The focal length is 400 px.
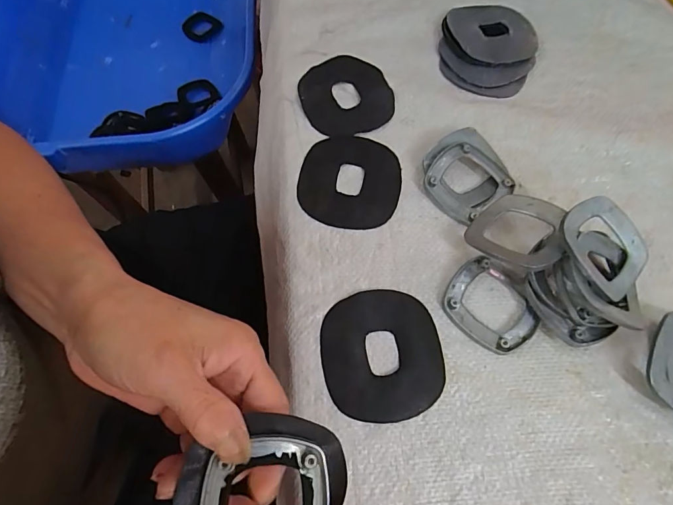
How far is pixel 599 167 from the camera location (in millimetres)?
317

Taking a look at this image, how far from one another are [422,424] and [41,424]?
220mm

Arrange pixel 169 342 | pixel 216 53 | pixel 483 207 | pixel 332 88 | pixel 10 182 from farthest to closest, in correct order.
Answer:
pixel 216 53 → pixel 332 88 → pixel 483 207 → pixel 10 182 → pixel 169 342

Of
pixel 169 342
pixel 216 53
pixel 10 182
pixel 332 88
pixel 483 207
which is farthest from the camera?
pixel 216 53

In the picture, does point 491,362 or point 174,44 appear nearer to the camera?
point 491,362

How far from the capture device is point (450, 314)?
0.884ft

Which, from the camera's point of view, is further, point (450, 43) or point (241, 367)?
point (450, 43)

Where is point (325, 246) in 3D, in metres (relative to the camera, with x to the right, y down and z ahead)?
(-0.008, -0.004, 0.288)

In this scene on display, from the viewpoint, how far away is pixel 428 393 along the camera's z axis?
0.25 m

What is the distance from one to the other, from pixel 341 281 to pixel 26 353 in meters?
0.19

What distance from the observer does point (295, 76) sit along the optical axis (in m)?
0.35

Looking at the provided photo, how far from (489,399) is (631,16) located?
0.41 meters

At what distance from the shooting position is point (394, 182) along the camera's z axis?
0.31m

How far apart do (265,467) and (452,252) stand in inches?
7.35

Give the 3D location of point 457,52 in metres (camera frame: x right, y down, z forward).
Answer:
(0.110, -0.182, 0.361)

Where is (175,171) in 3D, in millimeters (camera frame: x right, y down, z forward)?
(-455, -229, 1131)

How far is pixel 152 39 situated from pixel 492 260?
72.8 cm

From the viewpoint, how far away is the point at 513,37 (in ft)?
1.21

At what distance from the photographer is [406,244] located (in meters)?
0.29

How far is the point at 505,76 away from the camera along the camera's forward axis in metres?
0.35

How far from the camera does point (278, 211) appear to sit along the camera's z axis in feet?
1.03

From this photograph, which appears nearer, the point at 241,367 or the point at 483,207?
the point at 241,367

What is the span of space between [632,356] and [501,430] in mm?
103
